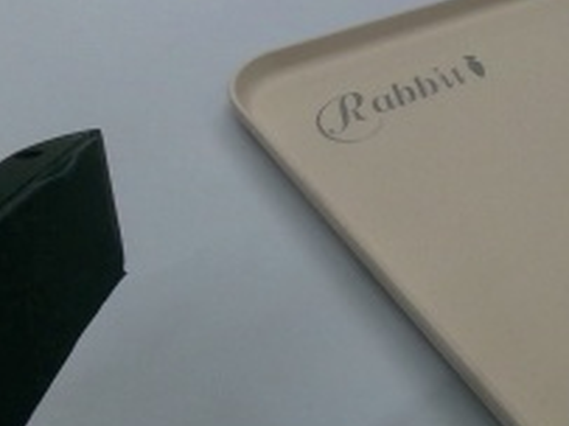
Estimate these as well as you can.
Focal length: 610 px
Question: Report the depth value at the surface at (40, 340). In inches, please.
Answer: 3.2 inches.

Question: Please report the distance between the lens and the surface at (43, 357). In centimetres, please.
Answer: 8.1 centimetres.

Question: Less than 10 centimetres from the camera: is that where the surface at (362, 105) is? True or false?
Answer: False.

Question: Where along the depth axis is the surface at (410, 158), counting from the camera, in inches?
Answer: 9.7 inches.

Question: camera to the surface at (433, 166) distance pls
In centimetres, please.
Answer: 24.3 centimetres.

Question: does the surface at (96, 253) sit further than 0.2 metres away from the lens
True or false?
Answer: False.

